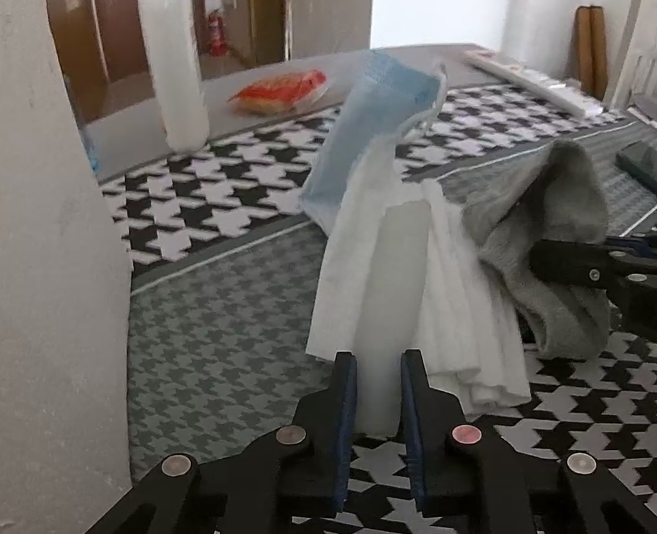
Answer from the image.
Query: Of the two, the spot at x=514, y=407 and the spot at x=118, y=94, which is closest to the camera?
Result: Looks like the spot at x=514, y=407.
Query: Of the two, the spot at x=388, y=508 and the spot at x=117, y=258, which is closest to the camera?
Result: Looks like the spot at x=388, y=508.
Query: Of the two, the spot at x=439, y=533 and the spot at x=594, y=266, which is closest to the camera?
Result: Looks like the spot at x=439, y=533.
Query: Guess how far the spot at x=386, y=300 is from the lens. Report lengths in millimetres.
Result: About 133 mm from the camera.
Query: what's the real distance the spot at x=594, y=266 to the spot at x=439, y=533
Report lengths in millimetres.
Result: Approximately 117 mm.
